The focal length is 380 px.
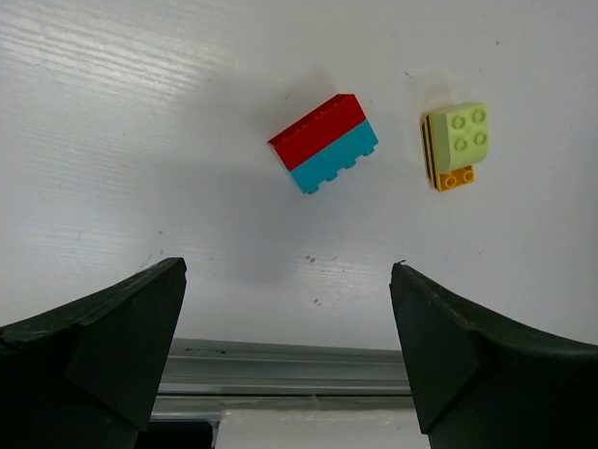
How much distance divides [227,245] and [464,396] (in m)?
0.232

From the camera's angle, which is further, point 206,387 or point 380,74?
point 206,387

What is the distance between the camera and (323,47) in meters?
0.264

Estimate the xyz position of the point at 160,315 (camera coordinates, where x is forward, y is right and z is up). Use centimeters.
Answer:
(12.5, -4.6, -3.0)

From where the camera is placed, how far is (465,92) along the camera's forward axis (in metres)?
0.298

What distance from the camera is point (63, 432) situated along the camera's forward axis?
77 mm

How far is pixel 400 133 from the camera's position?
296 mm

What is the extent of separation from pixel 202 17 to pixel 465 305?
0.235m

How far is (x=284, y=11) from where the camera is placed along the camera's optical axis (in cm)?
25.1

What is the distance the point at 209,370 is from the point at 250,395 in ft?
0.166

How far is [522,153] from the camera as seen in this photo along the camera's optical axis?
32.8cm

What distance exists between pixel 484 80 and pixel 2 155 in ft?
1.141

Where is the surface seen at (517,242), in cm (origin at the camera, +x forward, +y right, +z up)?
(35.8, 20.7, -1.7)

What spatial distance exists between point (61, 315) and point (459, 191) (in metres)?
0.310

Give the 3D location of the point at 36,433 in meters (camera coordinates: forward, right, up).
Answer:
(0.071, -0.049, -0.039)

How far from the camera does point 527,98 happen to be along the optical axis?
31.3 cm

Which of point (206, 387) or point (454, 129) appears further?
point (206, 387)

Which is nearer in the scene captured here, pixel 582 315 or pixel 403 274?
pixel 403 274

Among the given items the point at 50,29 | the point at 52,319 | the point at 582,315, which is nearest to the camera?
the point at 52,319

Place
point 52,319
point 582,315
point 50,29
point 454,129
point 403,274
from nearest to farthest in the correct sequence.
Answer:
point 52,319 < point 403,274 < point 50,29 < point 454,129 < point 582,315

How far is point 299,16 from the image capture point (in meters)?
0.254

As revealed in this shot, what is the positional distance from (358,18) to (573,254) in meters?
0.315

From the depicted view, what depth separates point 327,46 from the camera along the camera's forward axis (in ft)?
0.868
